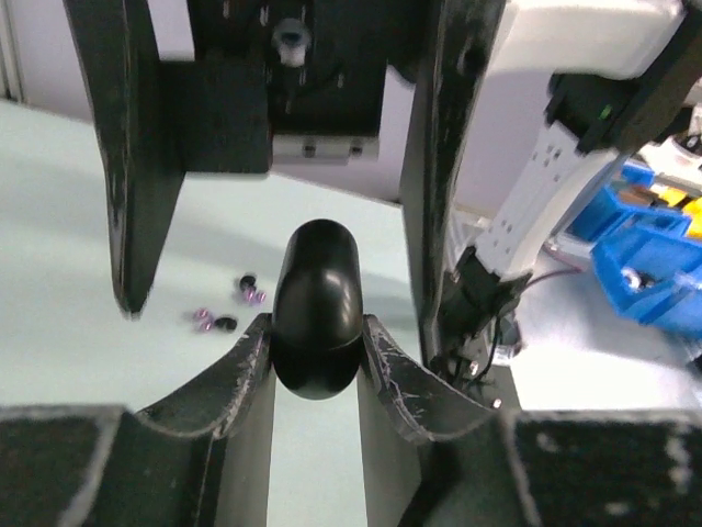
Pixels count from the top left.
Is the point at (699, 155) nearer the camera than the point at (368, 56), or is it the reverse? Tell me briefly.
That's the point at (368, 56).

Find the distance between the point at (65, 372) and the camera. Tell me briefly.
Depth: 47.7 centimeters.

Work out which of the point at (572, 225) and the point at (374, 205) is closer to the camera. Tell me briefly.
The point at (374, 205), by the look of it.

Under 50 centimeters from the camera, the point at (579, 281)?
no

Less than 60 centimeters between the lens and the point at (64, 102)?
no

